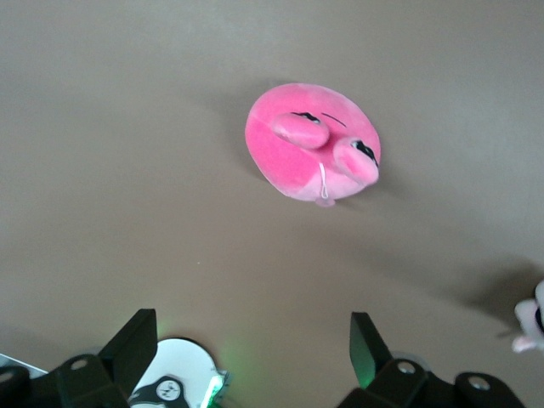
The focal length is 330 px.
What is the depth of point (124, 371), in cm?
11.9
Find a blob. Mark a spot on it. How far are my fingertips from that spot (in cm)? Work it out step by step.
Where the fingertips would meet: pixel (253, 332), depth ≈ 16.4 cm
Blob: pixel (310, 142), depth ≈ 33.3 cm
Ahead = object depth - fingertip depth = 33.3 - 16.4 = 16.9 cm
Right of the fingertips ≈ 4.7 cm
Down from the fingertips ≈ -12.8 cm
Straight-line distance = sqrt(ahead^2 + right^2 + down^2) = sqrt(16.9^2 + 4.7^2 + (-12.8)^2) = 21.7 cm
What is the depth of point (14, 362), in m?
0.724
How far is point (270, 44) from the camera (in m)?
0.466
